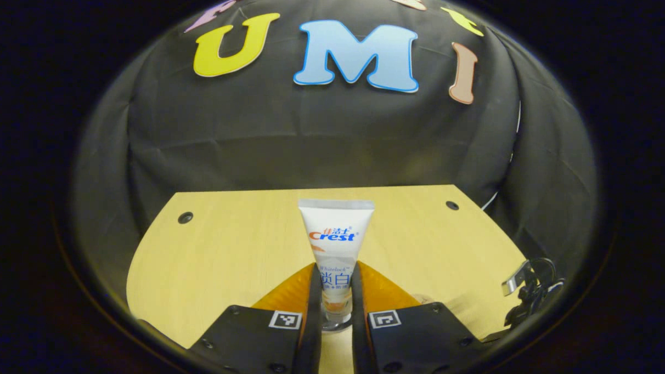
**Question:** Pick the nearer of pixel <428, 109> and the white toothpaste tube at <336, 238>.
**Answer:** white toothpaste tube at <336, 238>

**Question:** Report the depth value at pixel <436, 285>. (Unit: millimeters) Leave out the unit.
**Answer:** 264

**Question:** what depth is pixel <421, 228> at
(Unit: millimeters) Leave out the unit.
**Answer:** 430

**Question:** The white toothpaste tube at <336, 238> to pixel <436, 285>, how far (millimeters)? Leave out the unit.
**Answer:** 341

